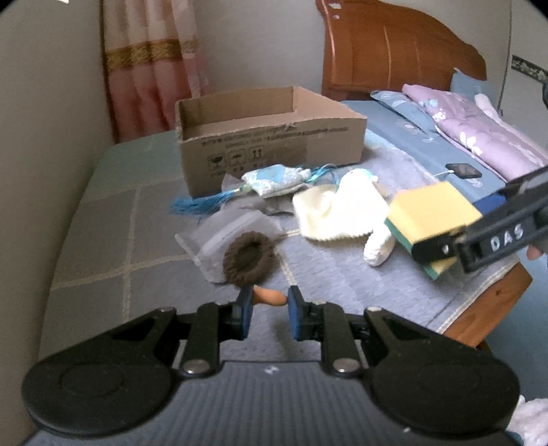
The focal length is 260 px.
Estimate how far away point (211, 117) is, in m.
0.468
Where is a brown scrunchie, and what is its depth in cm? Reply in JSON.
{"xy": [248, 257], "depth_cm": 21.6}
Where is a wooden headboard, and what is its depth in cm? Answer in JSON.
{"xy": [393, 65], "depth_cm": 105.2}
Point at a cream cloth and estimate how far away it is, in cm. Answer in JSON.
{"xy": [335, 209], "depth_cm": 25.4}
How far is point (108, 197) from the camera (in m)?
0.312
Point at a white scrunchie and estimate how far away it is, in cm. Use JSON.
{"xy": [379, 245], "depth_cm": 20.8}
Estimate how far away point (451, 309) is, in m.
0.182
